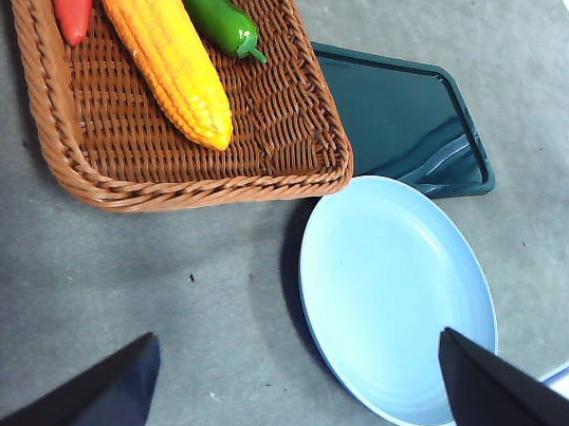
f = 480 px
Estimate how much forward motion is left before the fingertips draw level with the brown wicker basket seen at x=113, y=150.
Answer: 19.3 cm
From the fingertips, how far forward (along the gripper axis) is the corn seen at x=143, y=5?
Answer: 22.3 cm
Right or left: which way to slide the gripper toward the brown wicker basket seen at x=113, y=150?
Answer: Left
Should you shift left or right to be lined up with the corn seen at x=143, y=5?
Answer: Left
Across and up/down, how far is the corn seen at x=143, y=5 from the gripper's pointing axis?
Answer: Left 9.9 cm and up 9.5 cm
